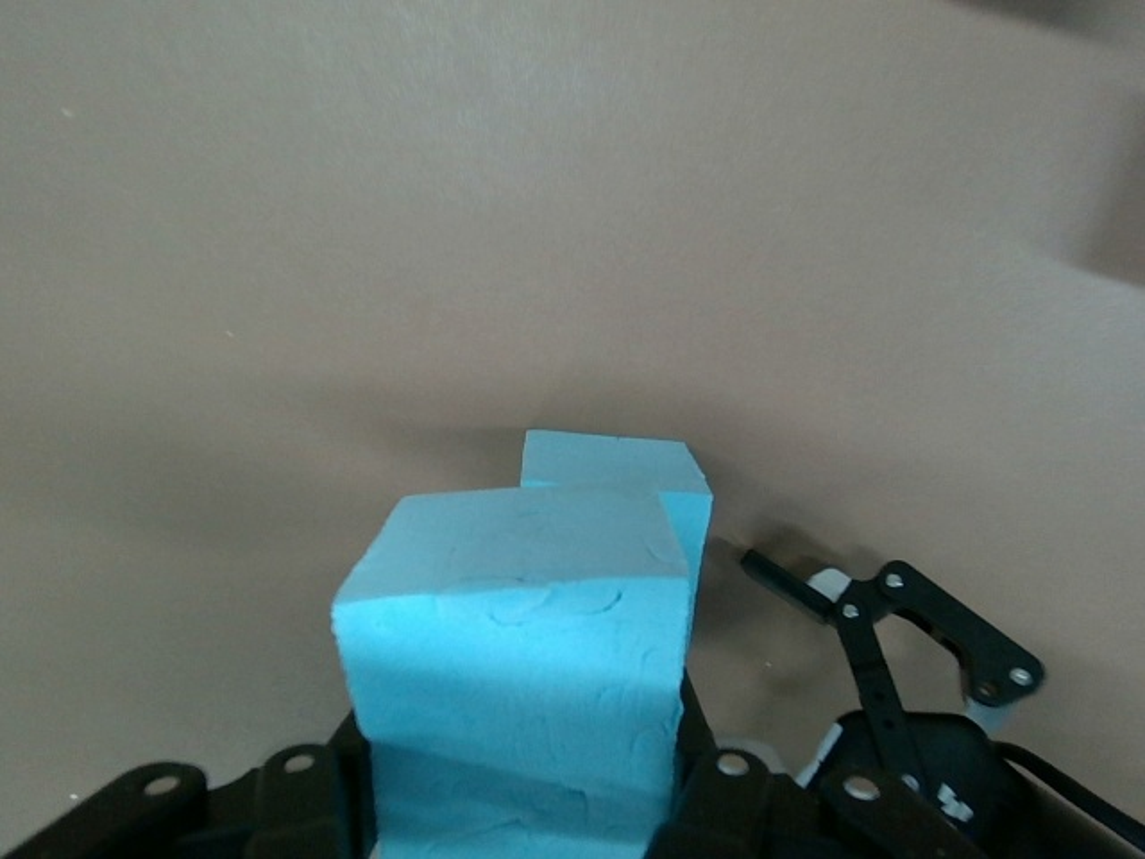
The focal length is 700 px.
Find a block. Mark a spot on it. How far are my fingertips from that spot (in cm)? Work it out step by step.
Where the fingertips would meet: at (534, 699), depth ≈ 16.4 cm
Block: at (510, 621), depth ≈ 11.9 cm
Ahead = object depth - fingertip depth = 11.9 - 16.4 = -4.5 cm
Right of the fingertips ≈ -0.1 cm
Down from the fingertips ≈ -3.1 cm
Total distance = √(ahead² + right² + down²) = √((-4.5)² + (-0.1)² + (-3.1)²) = 5.5 cm
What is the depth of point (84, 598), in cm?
29.0
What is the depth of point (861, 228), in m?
0.254
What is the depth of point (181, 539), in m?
0.283
